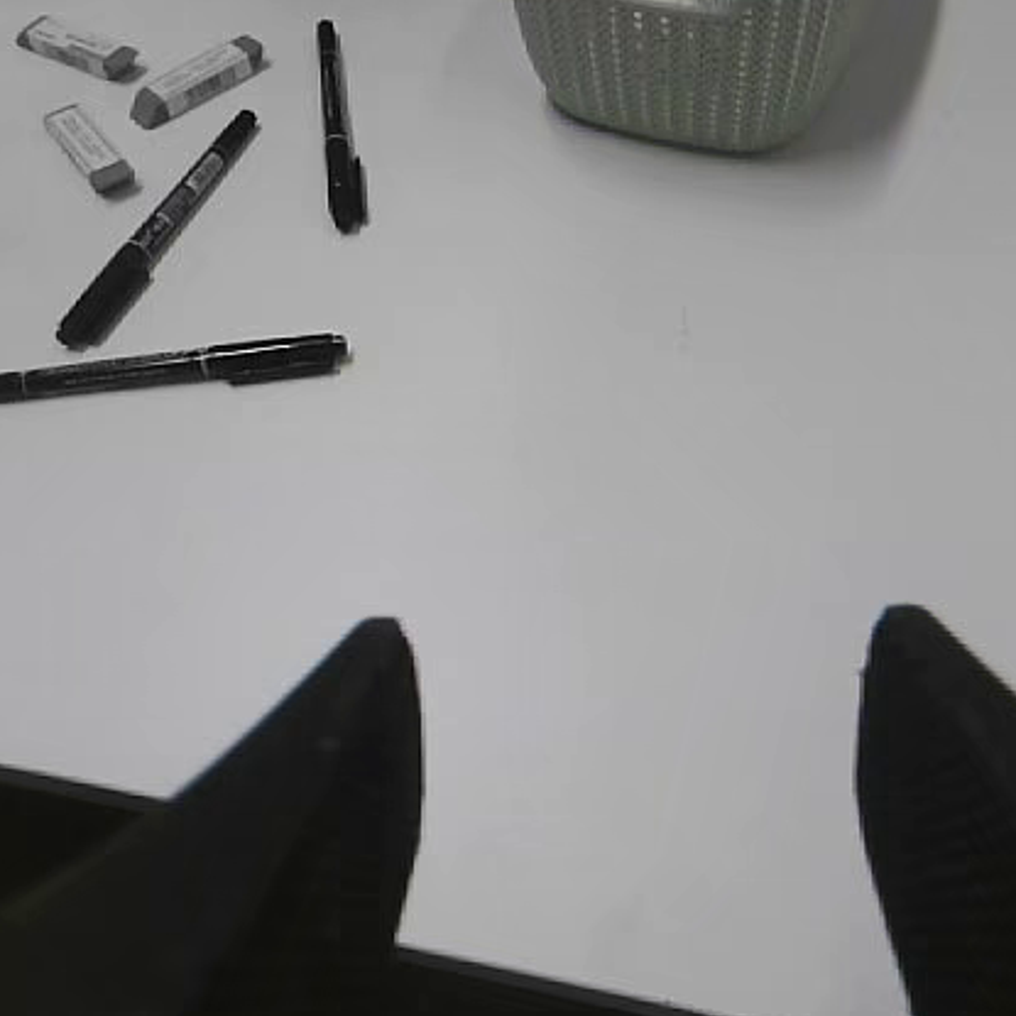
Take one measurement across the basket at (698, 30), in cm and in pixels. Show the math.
Actual span ≈ 13.5 cm
Edge pixels: (522, 33), (855, 33)
Span in pixels = 855 - 522 = 333 px
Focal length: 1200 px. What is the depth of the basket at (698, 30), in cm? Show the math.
Distance from the camera = focal length × actual span / span in pixels = 1200 × 13.5 / 333 = 48.6 cm
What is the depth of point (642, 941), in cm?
31.7
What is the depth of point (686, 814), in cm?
33.8
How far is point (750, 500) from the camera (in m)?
0.403
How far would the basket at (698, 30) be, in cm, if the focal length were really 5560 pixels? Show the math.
Distance from the camera = focal length × actual span / span in pixels = 5560 × 13.5 / 333 = 225.4 cm
